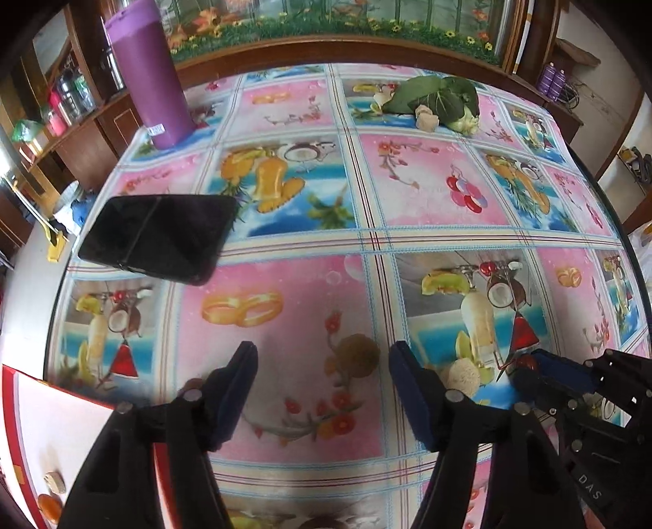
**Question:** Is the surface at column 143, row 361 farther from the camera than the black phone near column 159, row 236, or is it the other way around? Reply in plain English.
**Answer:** Farther: the black phone near column 159, row 236

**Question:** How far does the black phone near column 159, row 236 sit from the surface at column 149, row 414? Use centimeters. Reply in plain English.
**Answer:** Roughly 15 cm in a straight line.

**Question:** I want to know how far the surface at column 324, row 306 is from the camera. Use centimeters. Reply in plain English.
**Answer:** I'd estimate 15 cm.

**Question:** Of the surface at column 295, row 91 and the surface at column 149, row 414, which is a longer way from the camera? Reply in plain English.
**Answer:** That's the surface at column 295, row 91.

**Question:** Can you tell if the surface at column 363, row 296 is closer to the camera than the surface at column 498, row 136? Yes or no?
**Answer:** yes

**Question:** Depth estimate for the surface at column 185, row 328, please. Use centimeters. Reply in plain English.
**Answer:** About 15 cm from the camera.

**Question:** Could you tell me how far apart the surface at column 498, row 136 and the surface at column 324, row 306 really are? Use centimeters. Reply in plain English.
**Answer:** ~36 cm

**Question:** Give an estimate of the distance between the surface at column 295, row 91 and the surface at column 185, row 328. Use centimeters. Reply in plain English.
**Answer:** About 33 cm, straight-line.

